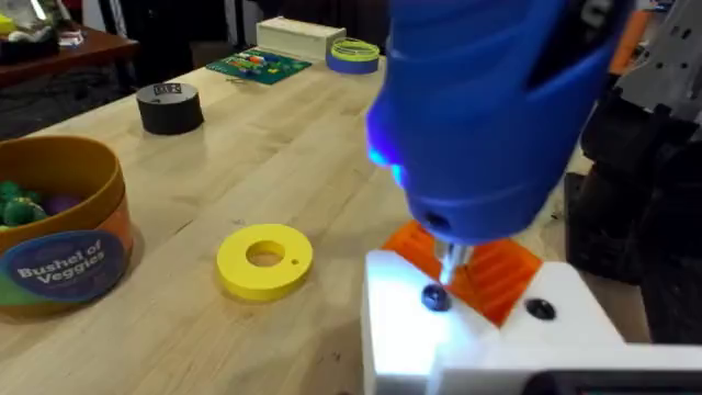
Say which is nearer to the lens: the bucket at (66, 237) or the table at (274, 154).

the bucket

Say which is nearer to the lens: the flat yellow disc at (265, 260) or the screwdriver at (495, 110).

the screwdriver

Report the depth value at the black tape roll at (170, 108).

22.1 in

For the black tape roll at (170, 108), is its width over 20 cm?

no

